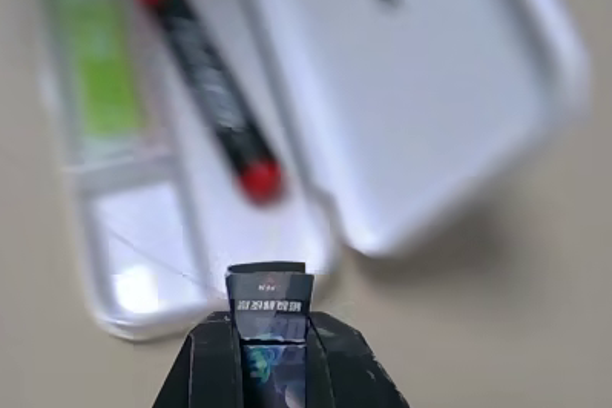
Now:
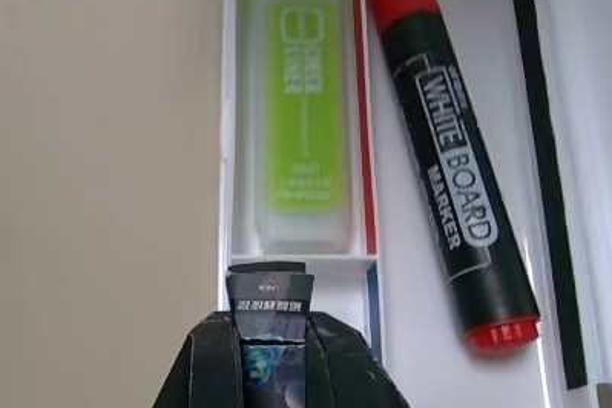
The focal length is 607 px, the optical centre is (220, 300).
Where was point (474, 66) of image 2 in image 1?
[220, 19]
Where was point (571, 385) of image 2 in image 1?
[316, 203]
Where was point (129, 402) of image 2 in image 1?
[26, 289]
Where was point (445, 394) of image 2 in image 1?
[238, 230]
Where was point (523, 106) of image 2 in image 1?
[257, 38]
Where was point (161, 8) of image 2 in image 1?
out of view
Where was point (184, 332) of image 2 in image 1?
[56, 235]
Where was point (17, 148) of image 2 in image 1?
out of view
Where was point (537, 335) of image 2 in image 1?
[284, 174]
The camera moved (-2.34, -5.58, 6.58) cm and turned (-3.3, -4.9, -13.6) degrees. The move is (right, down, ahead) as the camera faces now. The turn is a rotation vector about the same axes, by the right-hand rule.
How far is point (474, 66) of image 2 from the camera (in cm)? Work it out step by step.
Match in image 1: (220, 19)
Lens distortion: small
Corrected for the turn = (220, 19) rotated by (3.3, 4.9, 13.6) degrees = (345, -12)
Shift in x = 345 - 474 = -129 px
Pixels from centre = 345 - 220 = 125 px
Depth = (focal length · move right - pixels from centre · move ahead) / shift = (607 · (-2.34) - 125 · 6.58) / (-129) = (-1420.38 - 822.5) / (-129) = -2242.88 / (-129) = 17.4 cm
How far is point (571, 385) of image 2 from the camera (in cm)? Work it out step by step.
Match in image 1: (316, 203)
Lens distortion: small
Corrected for the turn = (316, 203) rotated by (3.3, 4.9, 13.6) degrees = (396, 197)
Shift in y = 197 - 385 = -188 px
Pixels from centre = 197 - 300 = -103 px
Depth = (focal length · move down - pixels from centre · move ahead) / shift = (607 · (-5.58) - (-103) · 6.58) / (-188) = (-3387.06 - (-677.74)) / (-188) = -2709.32 / (-188) = 14.4 cm
